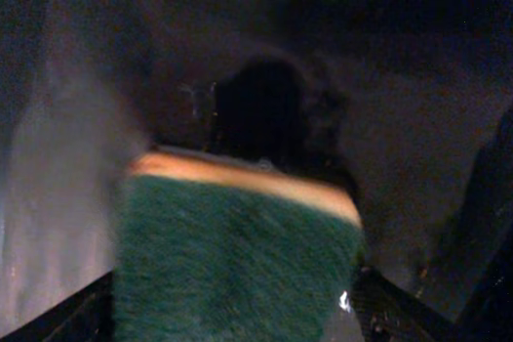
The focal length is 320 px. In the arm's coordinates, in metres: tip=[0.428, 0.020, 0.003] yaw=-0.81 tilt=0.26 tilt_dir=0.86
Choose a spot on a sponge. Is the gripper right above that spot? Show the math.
Sponge: pixel (235, 255)
Spot straight below the gripper: (239, 288)
Gap right in the picture ≈ 0.000 m
Gap up in the picture ≈ 0.017 m
Picture right, in the arm's axes = (cos(yaw), sin(yaw)) = (cos(-0.81), sin(-0.81)) = (0.689, -0.724)
Picture up, in the arm's axes = (-sin(yaw), cos(yaw)) = (0.724, 0.689)
Move = gap right × picture right + gap up × picture up = 0.000 × (0.689, -0.724) + 0.017 × (0.724, 0.689) = (0.012, 0.012) m
Target = tip + move = (0.428, 0.020) + (0.012, 0.012) = (0.440, 0.032) m
Distance to move = √(0.012² + 0.012²) = 0.017 m
Lined up (within 0.02 m)? 0.017 < 0.02, so yes
